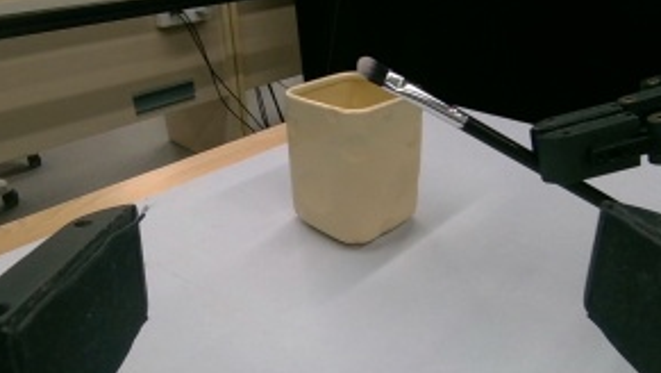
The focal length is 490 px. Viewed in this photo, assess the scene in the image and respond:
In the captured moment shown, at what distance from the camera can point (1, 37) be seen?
94.3 cm

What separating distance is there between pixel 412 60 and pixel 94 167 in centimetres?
139.5

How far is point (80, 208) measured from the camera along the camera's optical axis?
0.482 m

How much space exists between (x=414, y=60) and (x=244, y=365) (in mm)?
1198

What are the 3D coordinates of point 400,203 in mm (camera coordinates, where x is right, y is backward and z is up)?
(53, -380, -13)

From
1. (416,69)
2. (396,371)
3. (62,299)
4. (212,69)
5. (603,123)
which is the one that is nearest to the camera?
(62,299)

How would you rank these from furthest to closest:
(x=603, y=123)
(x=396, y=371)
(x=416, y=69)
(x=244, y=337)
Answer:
(x=416, y=69) → (x=244, y=337) → (x=396, y=371) → (x=603, y=123)

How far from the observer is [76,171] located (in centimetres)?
198.9

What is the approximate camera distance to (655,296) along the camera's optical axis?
0.260 feet

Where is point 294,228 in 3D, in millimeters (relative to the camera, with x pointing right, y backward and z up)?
(-30, -402, -34)

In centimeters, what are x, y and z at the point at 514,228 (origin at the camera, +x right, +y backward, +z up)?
(14.4, -39.1, -3.3)

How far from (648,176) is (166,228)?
1.416 feet

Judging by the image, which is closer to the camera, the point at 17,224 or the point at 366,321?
the point at 366,321

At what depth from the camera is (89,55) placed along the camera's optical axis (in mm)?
1365

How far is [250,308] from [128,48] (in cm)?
133.1

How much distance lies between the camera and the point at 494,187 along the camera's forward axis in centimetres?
45.0

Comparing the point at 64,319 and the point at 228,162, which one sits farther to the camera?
the point at 228,162

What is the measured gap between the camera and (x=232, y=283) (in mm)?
341

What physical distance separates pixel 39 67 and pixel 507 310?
1379 millimetres

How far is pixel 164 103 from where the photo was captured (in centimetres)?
157.7

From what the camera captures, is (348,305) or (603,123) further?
(348,305)

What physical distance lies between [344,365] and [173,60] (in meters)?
1.452

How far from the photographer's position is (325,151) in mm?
344
